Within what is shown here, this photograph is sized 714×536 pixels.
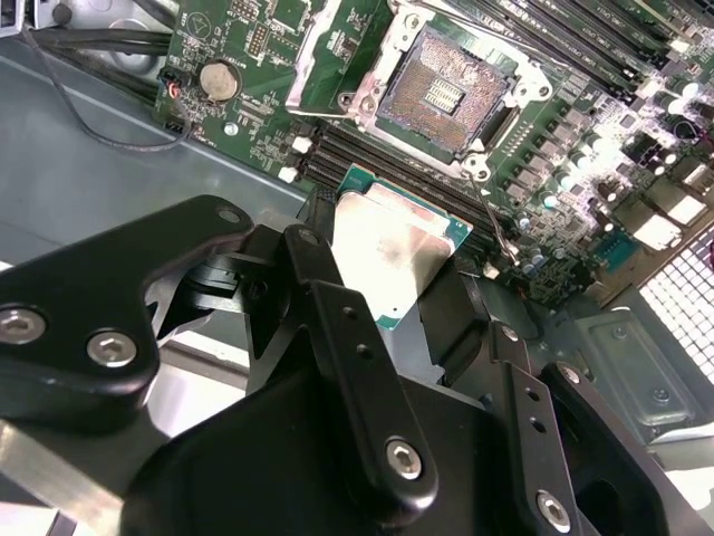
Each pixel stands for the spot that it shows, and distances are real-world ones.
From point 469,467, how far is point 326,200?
9.0 cm

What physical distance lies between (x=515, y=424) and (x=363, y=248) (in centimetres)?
7.9

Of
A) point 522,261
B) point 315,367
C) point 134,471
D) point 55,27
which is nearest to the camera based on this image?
point 134,471

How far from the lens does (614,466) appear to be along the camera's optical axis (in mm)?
96

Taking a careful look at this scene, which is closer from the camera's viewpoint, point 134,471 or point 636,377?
point 134,471

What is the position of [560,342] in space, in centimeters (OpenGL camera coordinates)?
(12.9, -4.9, -27.6)

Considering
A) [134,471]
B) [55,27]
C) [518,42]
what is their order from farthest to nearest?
1. [55,27]
2. [518,42]
3. [134,471]

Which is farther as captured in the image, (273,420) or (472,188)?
(472,188)

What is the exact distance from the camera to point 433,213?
15.0 centimetres

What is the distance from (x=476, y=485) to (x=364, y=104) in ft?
0.679

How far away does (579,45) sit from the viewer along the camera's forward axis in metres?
0.225

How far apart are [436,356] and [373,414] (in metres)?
0.073

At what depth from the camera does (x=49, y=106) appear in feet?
0.742

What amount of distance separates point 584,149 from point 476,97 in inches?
2.94

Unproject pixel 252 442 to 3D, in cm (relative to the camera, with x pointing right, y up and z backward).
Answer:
(-1.5, -2.6, -6.5)

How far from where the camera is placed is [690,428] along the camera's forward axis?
0.198 m

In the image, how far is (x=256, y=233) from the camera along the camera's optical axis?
115 mm

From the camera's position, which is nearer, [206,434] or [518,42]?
[206,434]

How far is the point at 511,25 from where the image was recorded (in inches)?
8.72

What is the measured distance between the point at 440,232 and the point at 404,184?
5.07 inches

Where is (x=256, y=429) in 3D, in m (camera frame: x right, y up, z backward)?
(-0.015, -0.025, -0.067)

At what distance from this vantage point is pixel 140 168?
22.7 cm

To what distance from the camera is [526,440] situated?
82 mm
